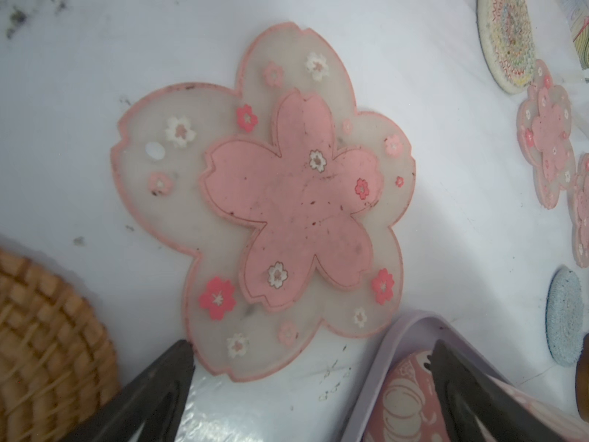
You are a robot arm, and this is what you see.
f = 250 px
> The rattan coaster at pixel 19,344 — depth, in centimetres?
Approximately 7.9 cm.
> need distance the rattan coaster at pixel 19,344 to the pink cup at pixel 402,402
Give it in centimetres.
Around 15.0 cm.
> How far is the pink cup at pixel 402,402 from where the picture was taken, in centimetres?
About 12.3 cm from the camera.
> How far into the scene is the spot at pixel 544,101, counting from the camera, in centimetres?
The depth is 26.0 cm.
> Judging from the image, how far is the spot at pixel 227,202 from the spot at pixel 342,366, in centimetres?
It comes to 10.2 cm.
